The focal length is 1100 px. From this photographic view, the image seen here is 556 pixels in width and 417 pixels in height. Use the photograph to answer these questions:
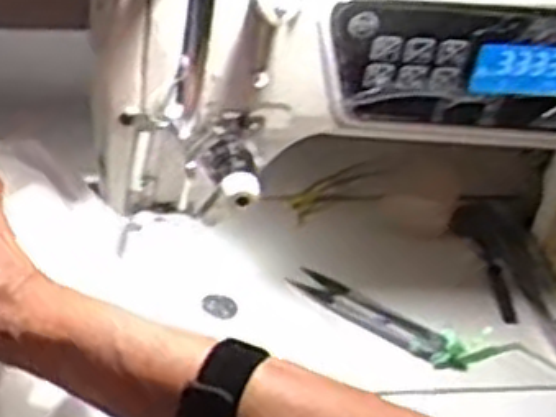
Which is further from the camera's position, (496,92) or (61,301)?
(496,92)

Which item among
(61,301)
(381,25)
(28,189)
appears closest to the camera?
(61,301)

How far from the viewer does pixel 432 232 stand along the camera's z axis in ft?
2.27

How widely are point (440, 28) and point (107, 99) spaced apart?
0.15 metres

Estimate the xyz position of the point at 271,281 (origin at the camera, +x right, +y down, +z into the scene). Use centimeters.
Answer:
(-0.4, 4.2, 63.8)

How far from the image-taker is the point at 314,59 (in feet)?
1.64

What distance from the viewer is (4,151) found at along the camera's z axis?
0.56 m

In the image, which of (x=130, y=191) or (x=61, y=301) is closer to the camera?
(x=61, y=301)

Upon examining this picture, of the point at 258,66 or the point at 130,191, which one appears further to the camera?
the point at 130,191

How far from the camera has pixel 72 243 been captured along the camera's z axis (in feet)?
1.82

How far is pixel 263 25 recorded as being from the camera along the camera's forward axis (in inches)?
18.96

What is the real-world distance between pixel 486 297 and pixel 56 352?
29.8 cm

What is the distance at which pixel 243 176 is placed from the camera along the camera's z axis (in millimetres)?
509

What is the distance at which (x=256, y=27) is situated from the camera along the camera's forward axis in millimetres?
484

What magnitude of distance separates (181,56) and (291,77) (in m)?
0.05

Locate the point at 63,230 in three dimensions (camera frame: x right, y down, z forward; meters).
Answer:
(-0.109, 0.011, 0.551)

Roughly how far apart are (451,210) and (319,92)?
8.16 inches

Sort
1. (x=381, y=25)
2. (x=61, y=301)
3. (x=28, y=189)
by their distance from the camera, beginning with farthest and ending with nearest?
1. (x=28, y=189)
2. (x=381, y=25)
3. (x=61, y=301)

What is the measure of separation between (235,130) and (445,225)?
213 millimetres

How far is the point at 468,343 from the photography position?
24.67 inches

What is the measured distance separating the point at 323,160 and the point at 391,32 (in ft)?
0.70

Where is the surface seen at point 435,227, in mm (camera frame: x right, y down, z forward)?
(95, 12, 689)

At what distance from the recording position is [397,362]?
612mm
